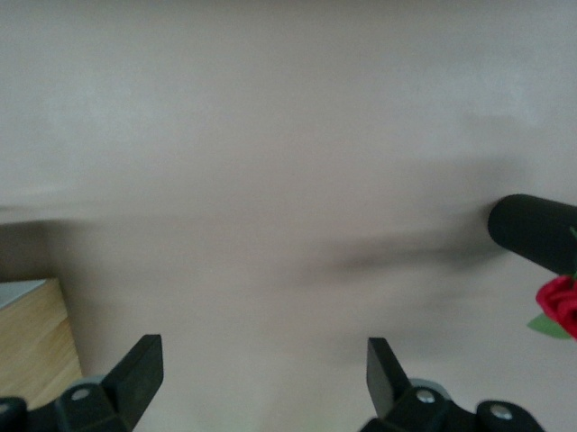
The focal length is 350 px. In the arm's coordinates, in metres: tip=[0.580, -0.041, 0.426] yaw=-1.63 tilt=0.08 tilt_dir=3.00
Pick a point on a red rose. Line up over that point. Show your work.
Red rose: at (557, 294)
Where the gripper would land: (283, 204)
Offset right in the image ≈ 0.213 m
Offset up in the image ≈ -0.019 m
Image right, in the arm's axes = (cos(yaw), sin(yaw)) = (cos(-1.63), sin(-1.63)) = (-0.059, -0.998)
Image up, in the arm's axes = (-sin(yaw), cos(yaw)) = (0.998, -0.059)
Move = offset right × image right + offset up × image up = 0.213 × (-0.059, -0.998) + (-0.019) × (0.998, -0.059) = (-0.032, -0.211) m
Target = tip + move = (0.580, -0.041) + (-0.032, -0.211) = (0.548, -0.252) m
Length of the move = √((-0.032)² + (-0.211)²) = 0.213 m
Lined up already (within 0.02 m)? 0.213 ≥ 0.02, so no
